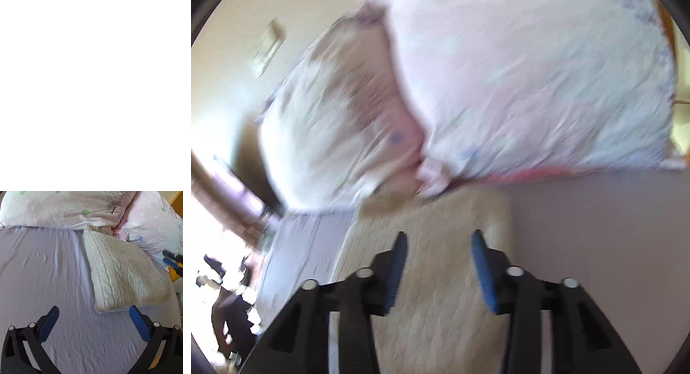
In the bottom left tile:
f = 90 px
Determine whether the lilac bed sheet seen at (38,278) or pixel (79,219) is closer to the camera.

The lilac bed sheet seen at (38,278).

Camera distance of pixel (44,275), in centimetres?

16.7 centimetres.

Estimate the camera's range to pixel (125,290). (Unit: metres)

0.151 metres.

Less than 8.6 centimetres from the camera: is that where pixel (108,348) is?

Nope.

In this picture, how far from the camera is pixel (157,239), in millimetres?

278 millimetres.

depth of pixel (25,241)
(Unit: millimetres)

185 millimetres.

